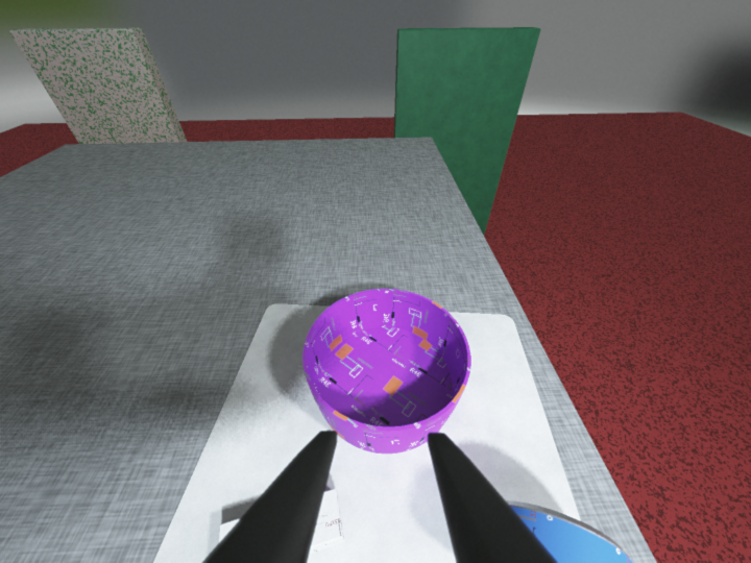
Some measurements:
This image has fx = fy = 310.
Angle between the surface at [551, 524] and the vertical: 71 deg
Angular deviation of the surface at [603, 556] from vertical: 75 deg
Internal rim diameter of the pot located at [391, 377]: 150 mm
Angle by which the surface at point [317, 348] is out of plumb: 5 deg
